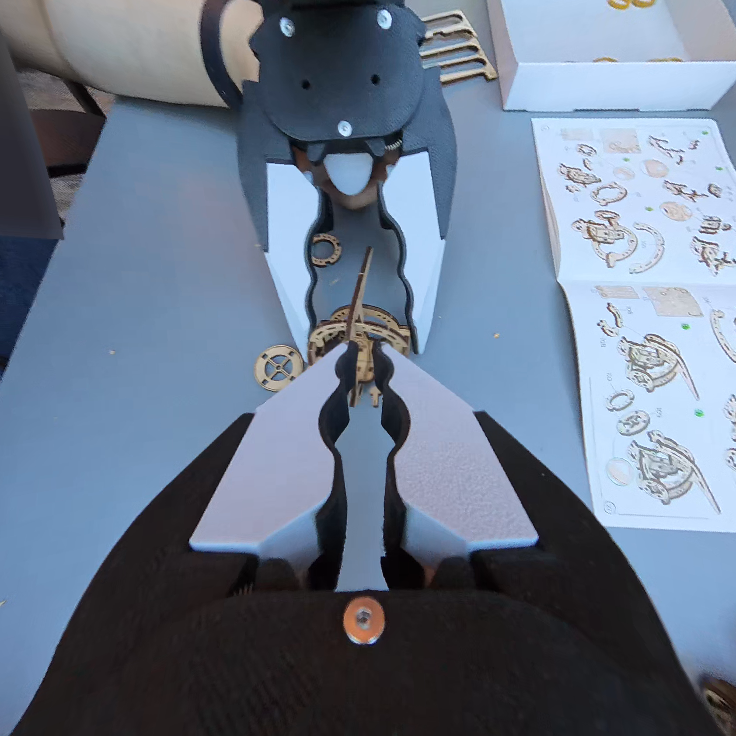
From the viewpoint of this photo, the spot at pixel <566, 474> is 7.6 inches away.
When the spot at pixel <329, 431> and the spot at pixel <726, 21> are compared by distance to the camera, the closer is the spot at pixel <329, 431>.
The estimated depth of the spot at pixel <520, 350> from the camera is 8.7 inches.
